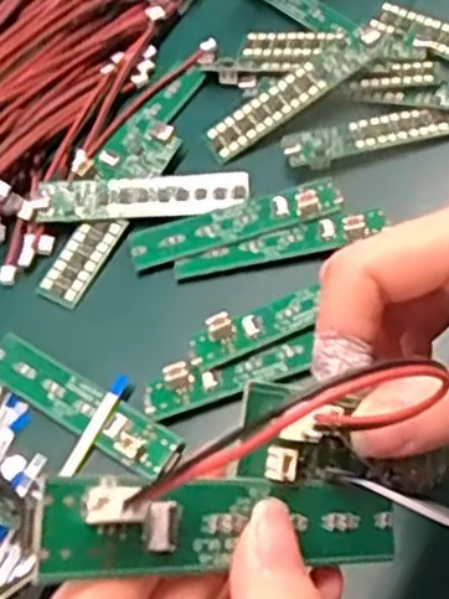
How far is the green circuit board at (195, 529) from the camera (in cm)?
17.1
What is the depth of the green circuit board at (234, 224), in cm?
33.9
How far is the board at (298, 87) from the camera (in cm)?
35.9
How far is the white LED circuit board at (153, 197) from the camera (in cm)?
34.4
